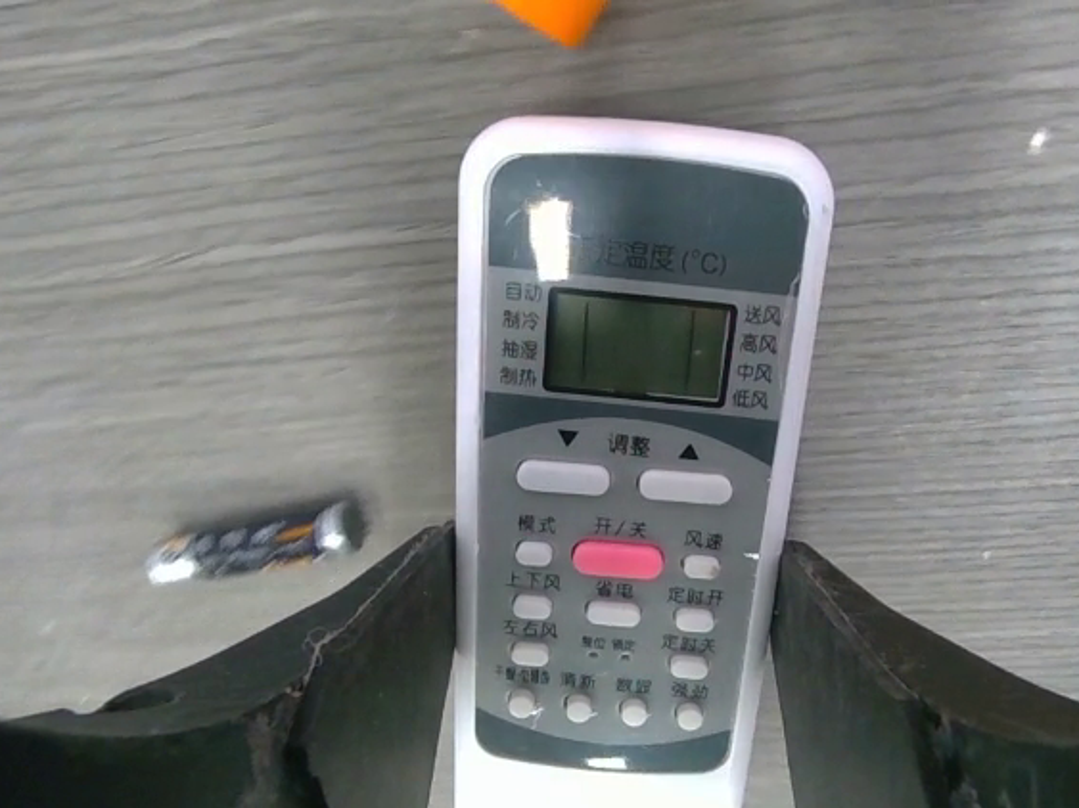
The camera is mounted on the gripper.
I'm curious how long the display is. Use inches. 1.0 inches
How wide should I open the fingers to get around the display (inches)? 0.6 inches
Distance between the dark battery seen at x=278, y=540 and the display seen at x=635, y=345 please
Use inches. 3.4 inches
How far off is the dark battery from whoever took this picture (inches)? 6.3 inches
